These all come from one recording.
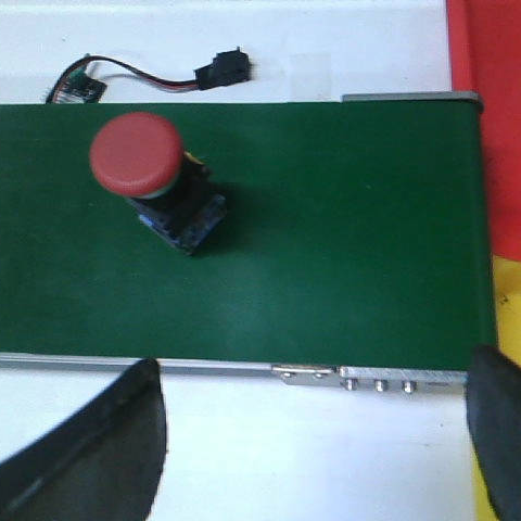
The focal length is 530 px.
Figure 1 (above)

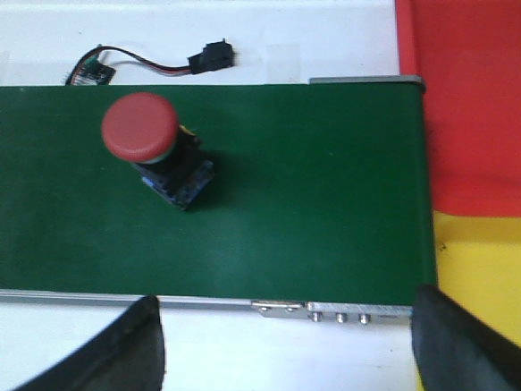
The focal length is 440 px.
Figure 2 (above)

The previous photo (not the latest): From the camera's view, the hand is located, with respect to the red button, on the right.
